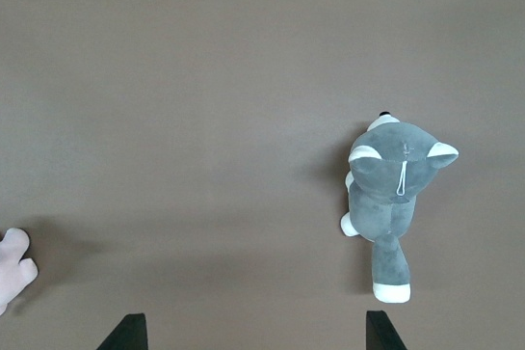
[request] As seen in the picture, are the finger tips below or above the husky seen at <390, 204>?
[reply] below
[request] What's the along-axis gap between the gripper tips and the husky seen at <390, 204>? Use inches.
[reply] 14.2 in
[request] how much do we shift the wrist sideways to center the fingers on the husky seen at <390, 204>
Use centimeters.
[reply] 16.8 cm right
